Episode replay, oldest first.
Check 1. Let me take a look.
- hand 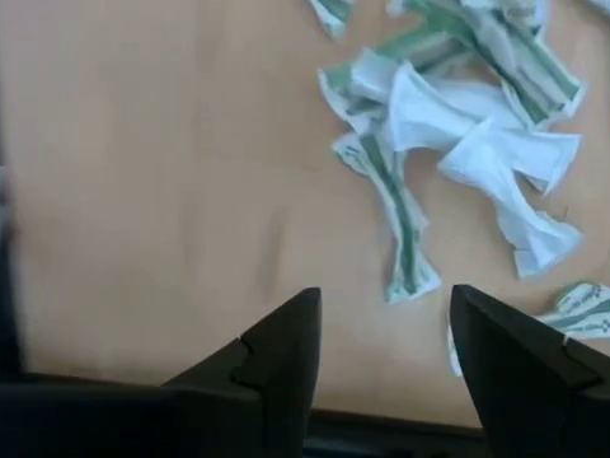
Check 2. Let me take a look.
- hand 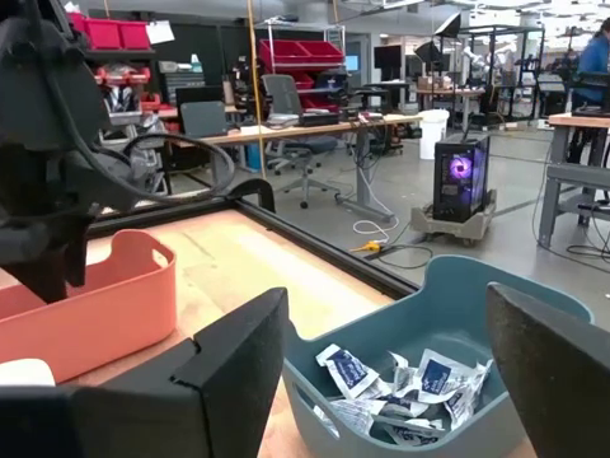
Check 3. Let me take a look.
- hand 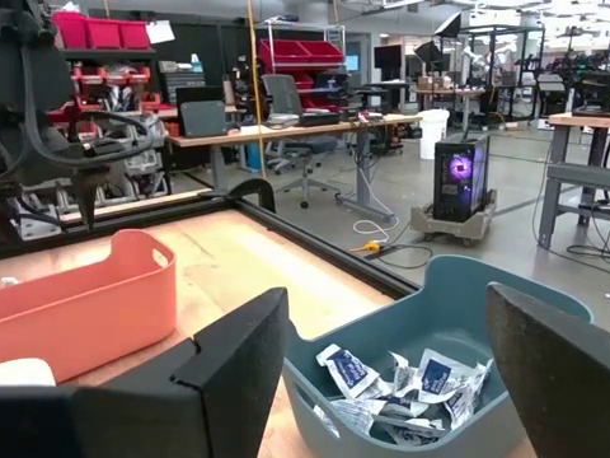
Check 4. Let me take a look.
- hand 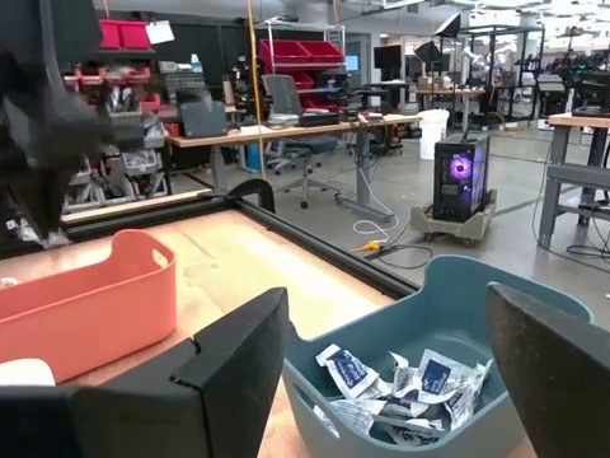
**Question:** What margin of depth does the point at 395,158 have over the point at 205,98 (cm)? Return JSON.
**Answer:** {"answer_cm": 270.7}

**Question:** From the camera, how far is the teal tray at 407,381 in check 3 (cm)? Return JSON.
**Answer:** {"answer_cm": 30.0}

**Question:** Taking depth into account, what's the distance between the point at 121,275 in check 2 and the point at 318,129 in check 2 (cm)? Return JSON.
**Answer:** {"answer_cm": 251.4}

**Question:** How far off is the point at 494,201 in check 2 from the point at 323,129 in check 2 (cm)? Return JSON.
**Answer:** {"answer_cm": 148.0}

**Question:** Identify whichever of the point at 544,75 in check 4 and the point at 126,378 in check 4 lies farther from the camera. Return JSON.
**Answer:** {"answer": "point at 544,75 in check 4"}

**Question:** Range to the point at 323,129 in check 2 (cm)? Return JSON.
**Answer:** {"answer_cm": 288.2}

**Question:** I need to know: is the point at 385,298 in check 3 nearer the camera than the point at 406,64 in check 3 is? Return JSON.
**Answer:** {"answer": true}

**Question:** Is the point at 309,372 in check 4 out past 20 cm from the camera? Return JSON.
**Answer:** {"answer": true}

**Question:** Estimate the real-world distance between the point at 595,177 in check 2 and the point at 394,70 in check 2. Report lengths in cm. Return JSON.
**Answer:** {"answer_cm": 378.4}

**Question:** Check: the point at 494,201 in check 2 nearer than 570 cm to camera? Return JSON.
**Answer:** {"answer": true}

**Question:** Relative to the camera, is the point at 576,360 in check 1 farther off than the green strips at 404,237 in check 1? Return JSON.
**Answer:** {"answer": false}

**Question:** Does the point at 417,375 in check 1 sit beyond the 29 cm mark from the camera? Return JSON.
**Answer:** {"answer": false}

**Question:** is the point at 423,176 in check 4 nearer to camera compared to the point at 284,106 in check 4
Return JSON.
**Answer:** {"answer": false}

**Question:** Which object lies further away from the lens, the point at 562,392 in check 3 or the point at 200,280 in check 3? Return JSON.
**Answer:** {"answer": "point at 200,280 in check 3"}

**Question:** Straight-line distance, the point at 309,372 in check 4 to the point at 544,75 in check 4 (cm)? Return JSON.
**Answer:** {"answer_cm": 583.0}

